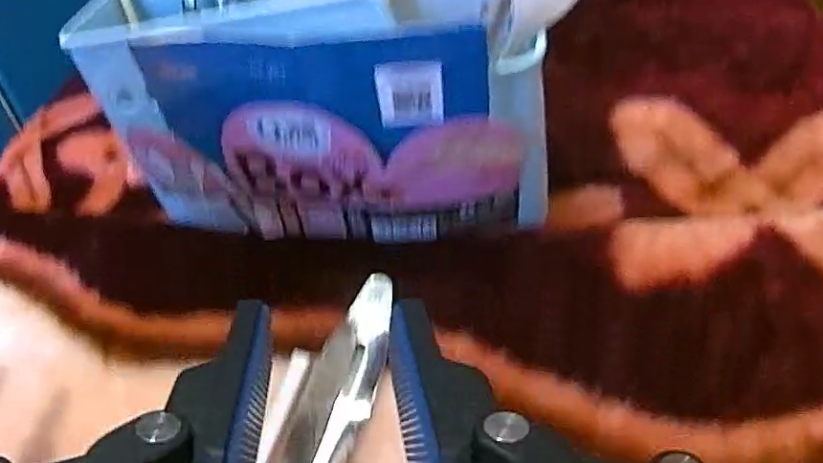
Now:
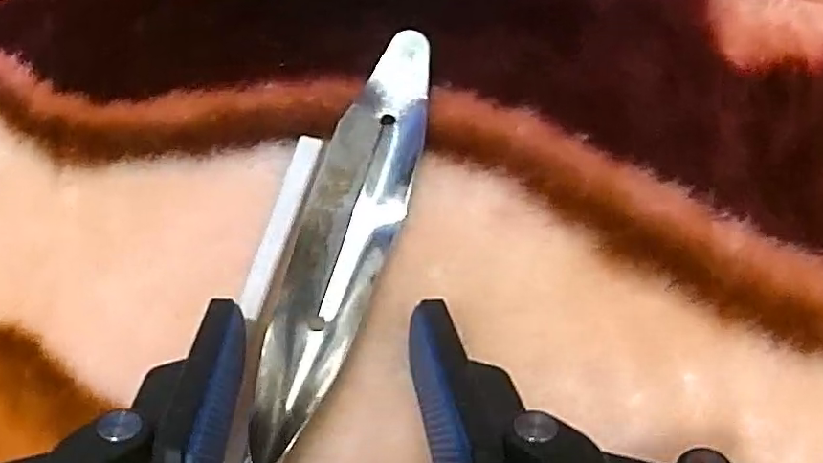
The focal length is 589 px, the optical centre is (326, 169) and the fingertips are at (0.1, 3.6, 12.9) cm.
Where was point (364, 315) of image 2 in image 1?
out of view
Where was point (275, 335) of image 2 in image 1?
out of view
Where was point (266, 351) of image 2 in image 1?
out of view
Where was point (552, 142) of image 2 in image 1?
[481, 357]
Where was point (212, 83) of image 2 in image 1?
[231, 309]
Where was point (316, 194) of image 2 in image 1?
[307, 395]
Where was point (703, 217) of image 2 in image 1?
[591, 406]
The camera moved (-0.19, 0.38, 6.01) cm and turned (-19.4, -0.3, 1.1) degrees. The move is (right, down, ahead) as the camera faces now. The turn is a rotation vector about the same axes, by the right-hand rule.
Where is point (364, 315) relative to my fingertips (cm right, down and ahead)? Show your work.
In image 1: out of view, so can't triangulate
Depth ≈ 12.7 cm
Right of the camera = (x - centre x) * depth / focal length = (364 - 326) * 12.7 / 589 = 0.8 cm
Down from the camera = (y - centre y) * depth / focal length = (315 - 169) * 12.7 / 589 = 3.1 cm
From the fingertips = (right, down, depth) - fingertips = (0.8, 3.1, 12.7) - (0.1, 3.6, 12.9) = (0.7, -0.5, -0.2) cm
Between the fingers? yes
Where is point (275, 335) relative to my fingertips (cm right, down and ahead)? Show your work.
In image 1: out of view, so can't triangulate
Depth ≈ 12.4 cm
Right of the camera = (x - centre x) * depth / focal length = (275 - 326) * 12.4 / 589 = -1.1 cm
Down from the camera = (y - centre y) * depth / focal length = (335 - 169) * 12.4 / 589 = 3.5 cm
From the fingertips = (right, down, depth) - fingertips = (-1.1, 3.5, 12.4) - (0.1, 3.6, 12.9) = (-1.2, -0.1, -0.5) cm
Between the fingers? yes
